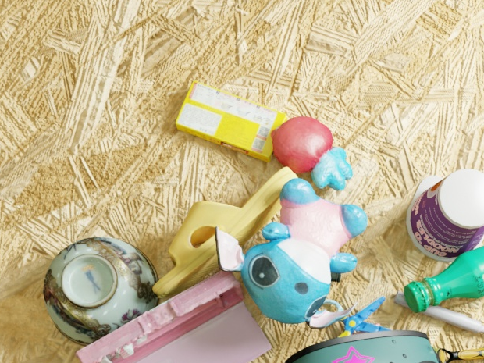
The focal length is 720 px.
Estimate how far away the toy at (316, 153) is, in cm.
105.3
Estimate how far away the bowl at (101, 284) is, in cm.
97.6
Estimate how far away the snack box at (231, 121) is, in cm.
107.3
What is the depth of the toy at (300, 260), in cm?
96.2
